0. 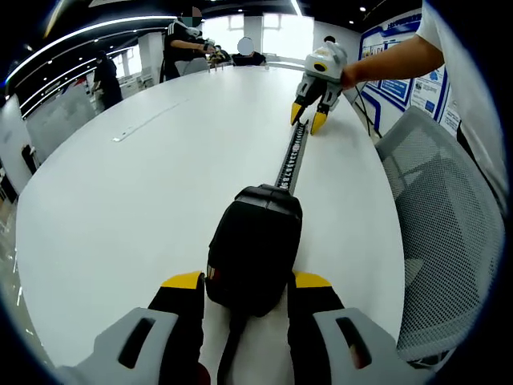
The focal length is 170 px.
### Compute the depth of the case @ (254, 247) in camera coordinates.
6.9 cm

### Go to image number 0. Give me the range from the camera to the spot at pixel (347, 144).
30.2 cm

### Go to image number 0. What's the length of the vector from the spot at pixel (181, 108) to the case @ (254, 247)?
48.7 cm

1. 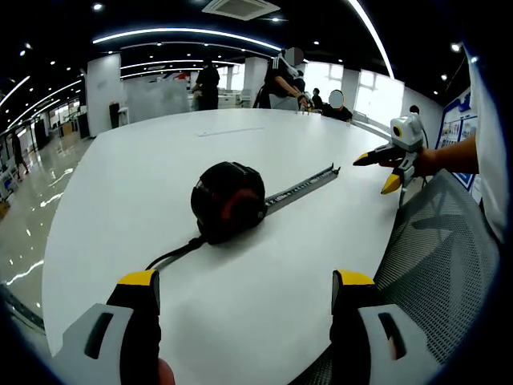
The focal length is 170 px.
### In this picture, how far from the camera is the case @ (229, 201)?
16.0 cm

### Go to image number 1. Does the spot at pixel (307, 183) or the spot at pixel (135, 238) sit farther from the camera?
the spot at pixel (307, 183)

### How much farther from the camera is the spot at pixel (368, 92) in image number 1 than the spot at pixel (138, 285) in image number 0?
347.2 cm

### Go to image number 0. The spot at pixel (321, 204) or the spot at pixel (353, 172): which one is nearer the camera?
the spot at pixel (321, 204)

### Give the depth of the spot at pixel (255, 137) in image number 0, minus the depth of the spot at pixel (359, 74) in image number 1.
-322.5 cm

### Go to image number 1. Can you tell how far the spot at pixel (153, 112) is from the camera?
85.8 cm

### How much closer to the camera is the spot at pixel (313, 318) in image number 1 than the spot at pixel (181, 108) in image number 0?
29.1 cm

